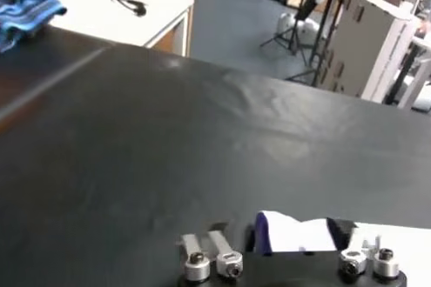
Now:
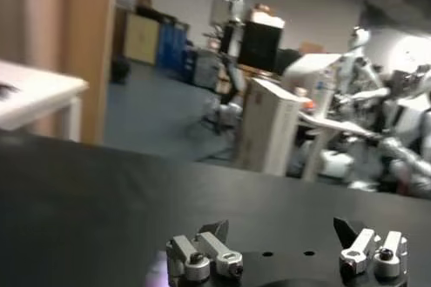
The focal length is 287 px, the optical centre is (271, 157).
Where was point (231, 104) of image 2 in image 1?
[306, 20]
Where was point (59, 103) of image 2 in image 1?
[177, 19]
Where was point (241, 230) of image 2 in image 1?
[412, 173]
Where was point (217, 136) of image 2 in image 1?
[291, 55]
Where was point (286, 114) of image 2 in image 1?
[398, 36]
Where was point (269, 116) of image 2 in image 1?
[374, 37]
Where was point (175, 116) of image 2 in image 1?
[249, 31]
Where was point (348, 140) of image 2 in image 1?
out of view
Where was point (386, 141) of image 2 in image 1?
out of view
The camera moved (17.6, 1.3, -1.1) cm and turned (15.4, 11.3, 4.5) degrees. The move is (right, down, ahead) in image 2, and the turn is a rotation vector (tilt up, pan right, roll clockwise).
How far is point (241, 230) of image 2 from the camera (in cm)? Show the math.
In image 1: (412, 173)
Lens distortion: small
Without the rotation = (412, 173) rotated by (-15.4, -11.3, -4.5) degrees = (355, 240)
Parallax in x = 355 - 241 = 114 px
Pixels from centre = 355 - 271 = 84 px
Depth = (focal length × move right - pixels from centre × move ahead) / parallax = (287 × 17.6 - 84 × (-1.1)) / 114 = (5051.2 - (-92.4)) / 114 = 5143.6 / 114 = 45.1 cm
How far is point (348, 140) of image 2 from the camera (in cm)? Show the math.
In image 1: out of view, so can't triangulate
Estimated depth ≈ 233.0 cm
